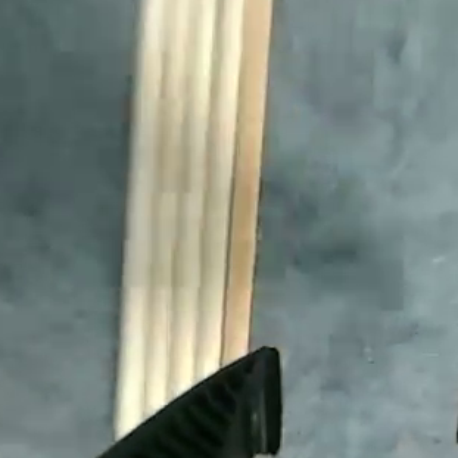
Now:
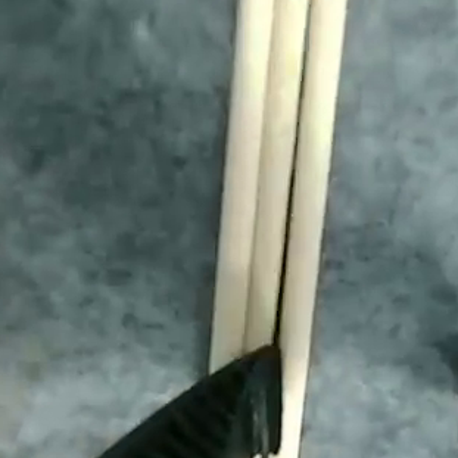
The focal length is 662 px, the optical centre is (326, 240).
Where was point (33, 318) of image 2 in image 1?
out of view
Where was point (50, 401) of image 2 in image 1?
out of view
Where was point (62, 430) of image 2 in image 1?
out of view
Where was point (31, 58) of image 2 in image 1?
out of view
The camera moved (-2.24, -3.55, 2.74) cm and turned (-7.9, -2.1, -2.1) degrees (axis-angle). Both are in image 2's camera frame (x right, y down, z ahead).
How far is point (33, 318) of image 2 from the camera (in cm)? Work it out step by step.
Same point in image 1: out of view, so can't triangulate
Depth ≈ 12.1 cm
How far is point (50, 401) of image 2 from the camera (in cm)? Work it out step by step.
Same point in image 1: out of view, so can't triangulate
Depth ≈ 12.5 cm
